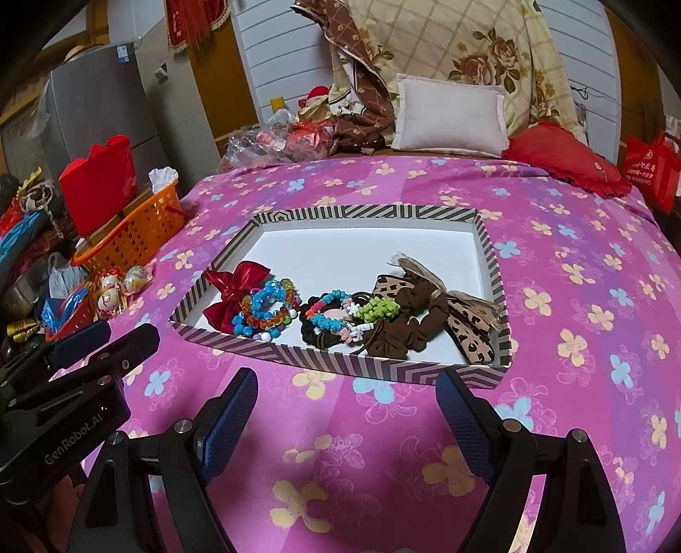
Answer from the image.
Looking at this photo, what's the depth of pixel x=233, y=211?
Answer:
Around 532 millimetres.
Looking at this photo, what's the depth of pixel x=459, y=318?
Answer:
Around 209 millimetres.
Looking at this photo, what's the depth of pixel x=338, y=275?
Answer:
Around 299 millimetres.
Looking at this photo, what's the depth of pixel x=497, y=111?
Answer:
Around 634 millimetres.
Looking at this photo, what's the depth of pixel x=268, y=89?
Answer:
Around 918 millimetres.
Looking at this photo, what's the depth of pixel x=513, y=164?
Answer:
Around 460 millimetres.
